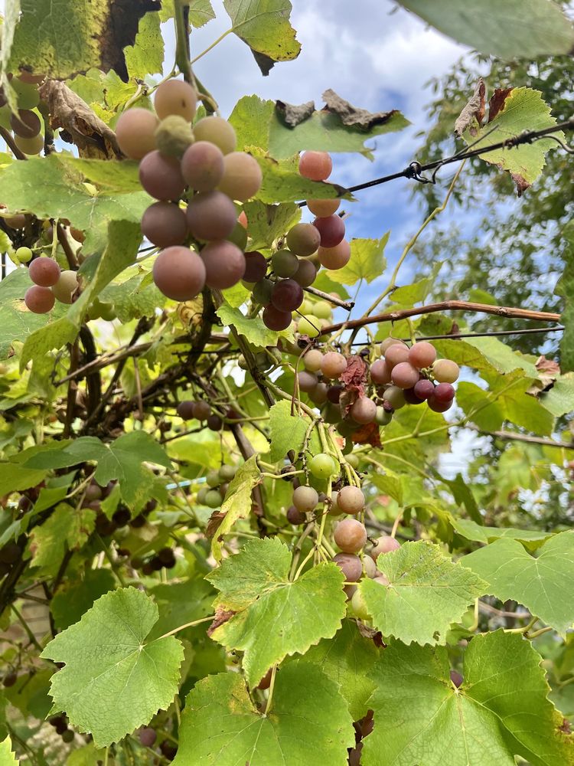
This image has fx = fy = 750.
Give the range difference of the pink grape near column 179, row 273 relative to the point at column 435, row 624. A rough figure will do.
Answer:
Roughly -0.08 m.
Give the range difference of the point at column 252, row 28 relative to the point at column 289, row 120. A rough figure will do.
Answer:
Roughly 0.05 m.
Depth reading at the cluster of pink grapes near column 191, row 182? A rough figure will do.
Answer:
Roughly 0.27 m.
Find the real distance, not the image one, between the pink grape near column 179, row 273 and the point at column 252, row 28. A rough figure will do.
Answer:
Roughly 0.16 m.
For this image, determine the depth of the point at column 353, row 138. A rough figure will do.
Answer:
Roughly 0.30 m.
